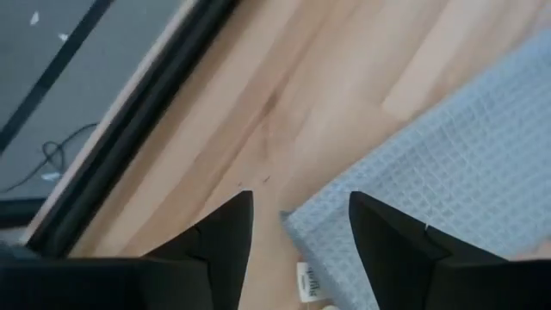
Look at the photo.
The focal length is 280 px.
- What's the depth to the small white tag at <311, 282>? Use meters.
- Close to 0.189 m.
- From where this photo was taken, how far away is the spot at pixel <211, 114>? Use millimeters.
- Approximately 207 mm.
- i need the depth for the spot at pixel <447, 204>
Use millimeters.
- Approximately 185 mm.
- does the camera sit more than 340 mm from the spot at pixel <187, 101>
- no
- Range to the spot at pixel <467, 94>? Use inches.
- Approximately 7.4 in.
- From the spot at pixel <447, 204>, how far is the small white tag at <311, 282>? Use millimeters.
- Looks like 105 mm.
